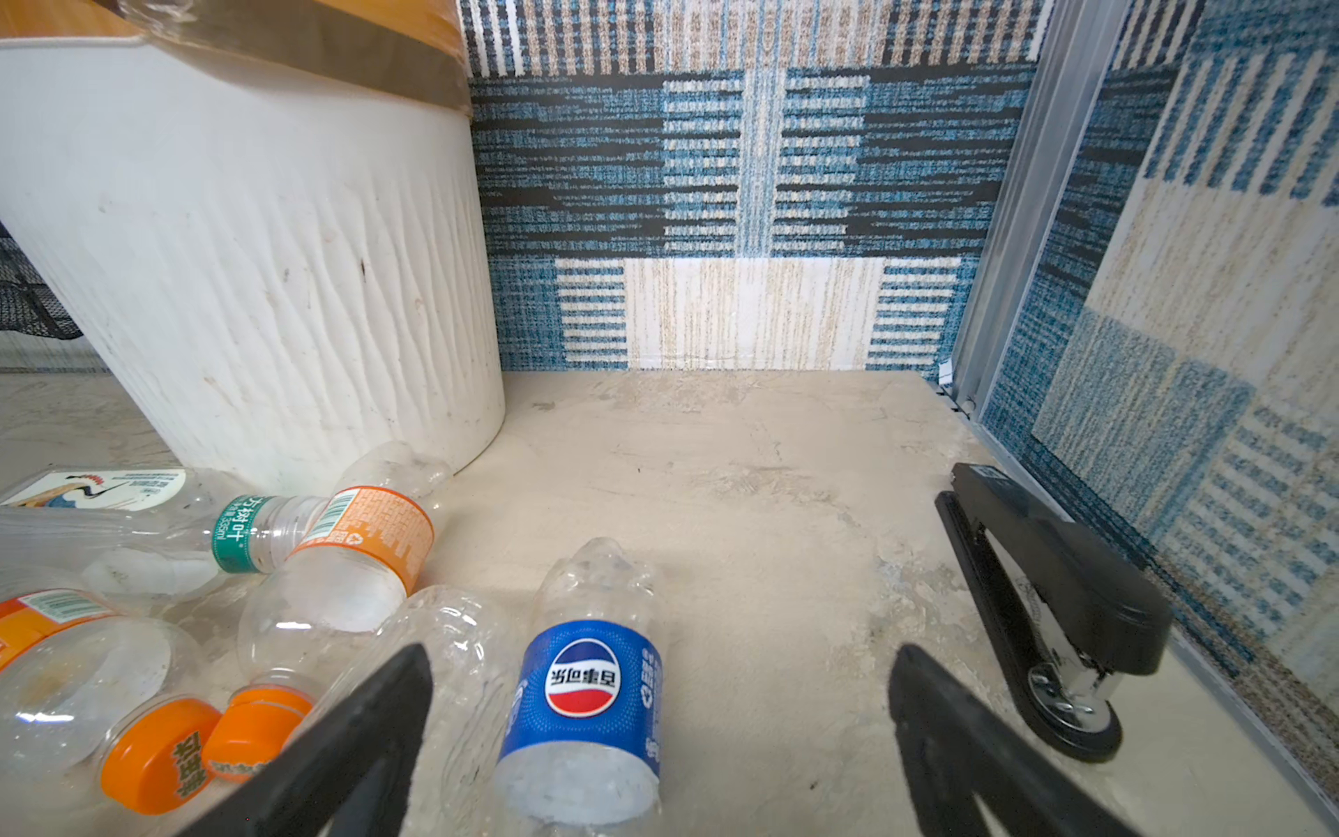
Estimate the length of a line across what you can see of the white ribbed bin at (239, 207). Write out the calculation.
Real size ~ 21.3 cm
Edge pixels: (251, 61), (251, 480)
Size in pixels = 480 - 61 = 419 px
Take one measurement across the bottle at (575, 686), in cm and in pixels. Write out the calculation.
Real size ~ 5.3 cm
Edge pixels: (518, 684), (660, 689)
Size in pixels = sqrt((660 - 518)**2 + (689 - 684)**2) = 142 px
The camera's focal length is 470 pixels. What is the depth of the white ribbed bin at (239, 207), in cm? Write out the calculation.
Depth = focal length * real size / size in pixels = 470 * 21.3 / 419 = 23.9 cm
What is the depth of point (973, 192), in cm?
42.1
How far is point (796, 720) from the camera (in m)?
0.210
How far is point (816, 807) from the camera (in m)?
0.184
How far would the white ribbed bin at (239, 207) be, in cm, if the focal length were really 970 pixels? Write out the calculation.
Depth = focal length * real size / size in pixels = 970 * 21.3 / 419 = 49.3 cm
